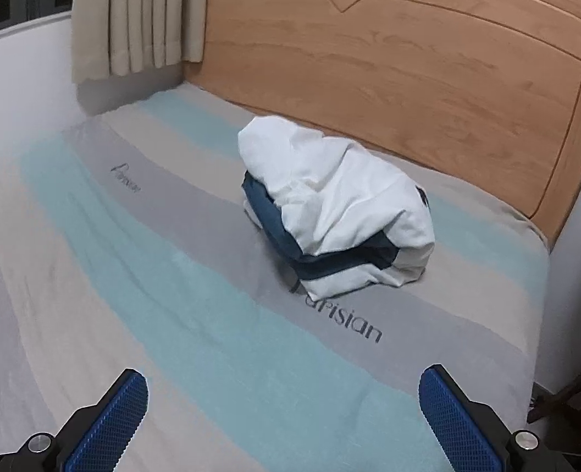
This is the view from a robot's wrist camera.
What's the range from the camera to the white garment seen at (x=335, y=206) (centimetres)? 44.3 centimeters
Between the bed seen at (x=230, y=387) and the point at (x=477, y=147), which is further from where the shot was taken? The point at (x=477, y=147)
Please tell me the depth of the point at (x=318, y=464) as seen from the camera. Use centimetres. 26.4 centimeters
